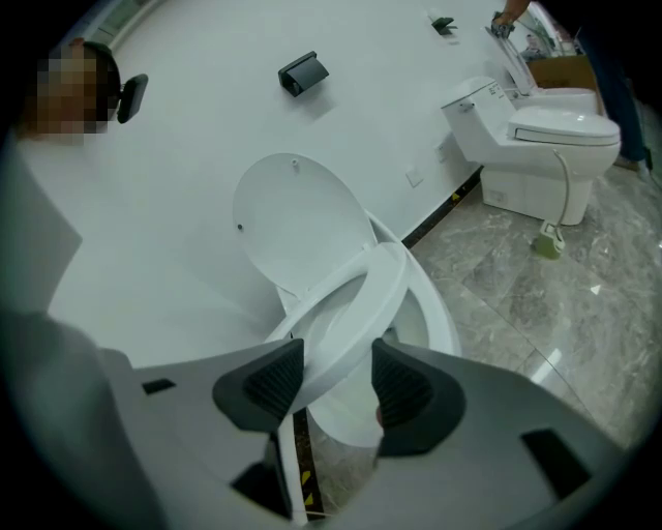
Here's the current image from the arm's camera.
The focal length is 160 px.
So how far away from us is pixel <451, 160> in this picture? 71.3 centimeters
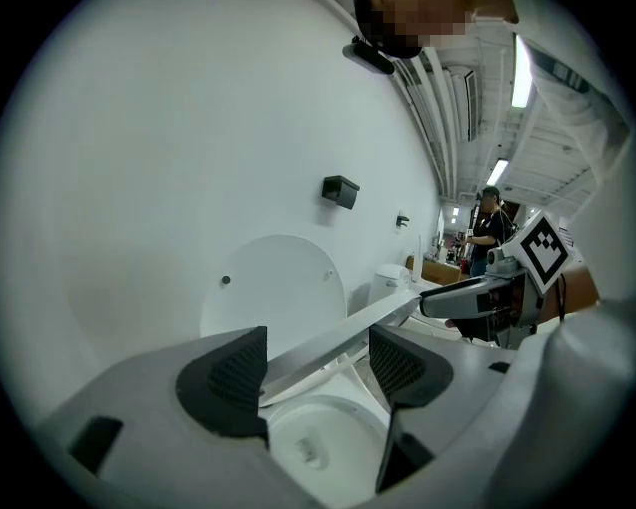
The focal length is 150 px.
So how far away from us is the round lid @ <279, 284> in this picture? 32.6 centimeters
